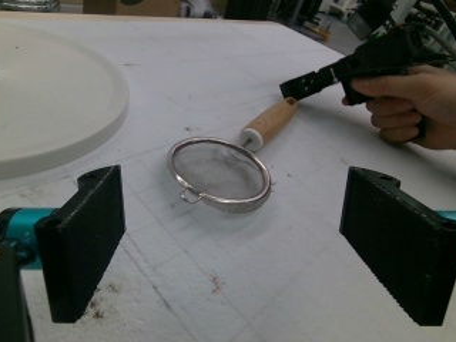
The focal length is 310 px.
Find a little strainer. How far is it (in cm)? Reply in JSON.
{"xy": [220, 171], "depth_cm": 22.6}
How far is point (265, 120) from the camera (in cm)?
26.7
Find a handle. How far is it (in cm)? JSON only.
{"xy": [271, 120], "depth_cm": 27.2}
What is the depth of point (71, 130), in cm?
20.0
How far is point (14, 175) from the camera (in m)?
0.172
